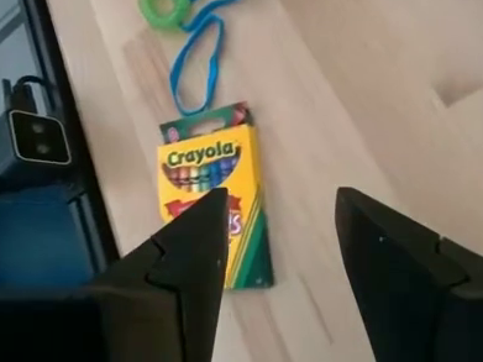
does the gripper need to shift left to line up with the crayon box at pixel (214,164) -> Yes
If the end effector travels 340 millimetres straight along where it's pointed, does it stop short of the crayon box at pixel (214,164)? -> No
